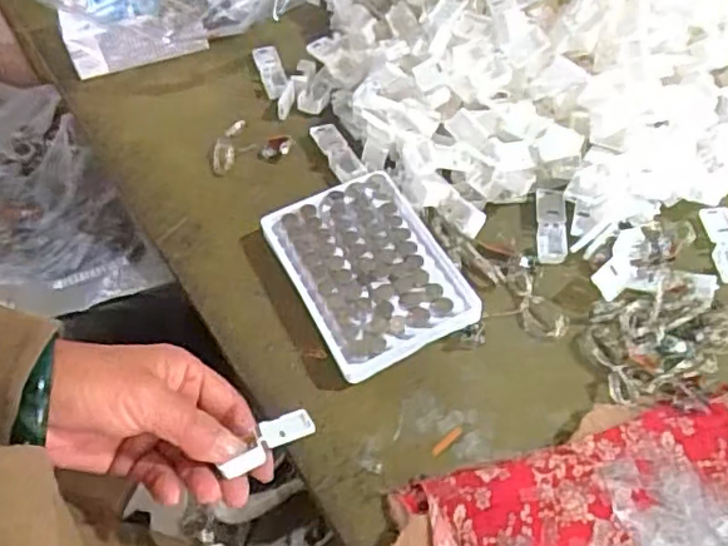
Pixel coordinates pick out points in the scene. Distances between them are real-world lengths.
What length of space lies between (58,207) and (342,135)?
2.564ft

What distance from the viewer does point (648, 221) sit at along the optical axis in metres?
0.465

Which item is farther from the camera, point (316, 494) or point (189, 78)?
point (189, 78)

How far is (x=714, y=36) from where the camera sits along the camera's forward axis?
1.562 ft

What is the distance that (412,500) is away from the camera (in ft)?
1.246

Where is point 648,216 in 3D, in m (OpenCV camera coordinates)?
(0.188, -0.038, 0.464)

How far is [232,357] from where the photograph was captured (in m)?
0.439

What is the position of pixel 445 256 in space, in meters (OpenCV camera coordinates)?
(0.052, -0.011, 0.453)

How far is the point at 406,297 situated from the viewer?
1.405 ft

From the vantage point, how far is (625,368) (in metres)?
0.417

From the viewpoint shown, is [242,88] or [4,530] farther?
[242,88]

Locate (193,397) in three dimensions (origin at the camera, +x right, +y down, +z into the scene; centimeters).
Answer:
(-9.4, 6.9, 39.0)

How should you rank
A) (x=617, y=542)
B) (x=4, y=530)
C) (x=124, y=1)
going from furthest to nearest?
(x=124, y=1) > (x=617, y=542) > (x=4, y=530)

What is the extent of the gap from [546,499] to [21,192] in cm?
104.8

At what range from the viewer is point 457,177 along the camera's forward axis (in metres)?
0.479

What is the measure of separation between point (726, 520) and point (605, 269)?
153 millimetres

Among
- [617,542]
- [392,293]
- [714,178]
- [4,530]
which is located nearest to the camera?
[4,530]

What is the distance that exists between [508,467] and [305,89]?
1.034 ft

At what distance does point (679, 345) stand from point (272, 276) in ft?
0.835

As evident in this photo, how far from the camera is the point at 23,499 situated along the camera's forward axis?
0.238m

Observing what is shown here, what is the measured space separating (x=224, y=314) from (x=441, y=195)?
16.3 centimetres

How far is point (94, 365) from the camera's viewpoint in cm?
36.4
